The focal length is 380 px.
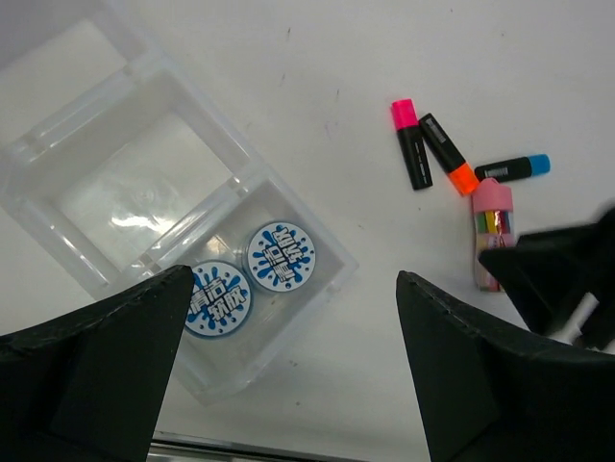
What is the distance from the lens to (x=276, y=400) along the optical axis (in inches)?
14.72

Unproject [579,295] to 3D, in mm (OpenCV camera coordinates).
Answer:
(162, 36, 222)

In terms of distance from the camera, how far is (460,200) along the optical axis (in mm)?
455

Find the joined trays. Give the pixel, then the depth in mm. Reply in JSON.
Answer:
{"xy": [144, 67], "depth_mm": 300}

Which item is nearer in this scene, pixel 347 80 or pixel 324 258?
pixel 324 258

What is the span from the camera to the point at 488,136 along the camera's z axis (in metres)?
0.477

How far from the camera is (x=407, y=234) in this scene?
17.01 inches

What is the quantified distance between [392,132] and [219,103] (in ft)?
0.650

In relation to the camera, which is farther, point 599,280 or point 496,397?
point 599,280

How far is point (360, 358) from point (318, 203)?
171mm

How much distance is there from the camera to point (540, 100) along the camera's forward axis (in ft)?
1.664

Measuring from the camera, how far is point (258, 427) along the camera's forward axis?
0.367 m

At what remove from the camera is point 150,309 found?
4.44 inches

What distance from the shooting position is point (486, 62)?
0.490 metres

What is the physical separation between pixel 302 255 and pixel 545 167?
0.359 meters

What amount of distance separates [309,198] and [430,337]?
308 millimetres

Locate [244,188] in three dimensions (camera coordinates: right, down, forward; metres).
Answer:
(-0.052, -0.038, 0.310)

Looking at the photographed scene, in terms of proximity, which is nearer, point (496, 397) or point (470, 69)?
point (496, 397)
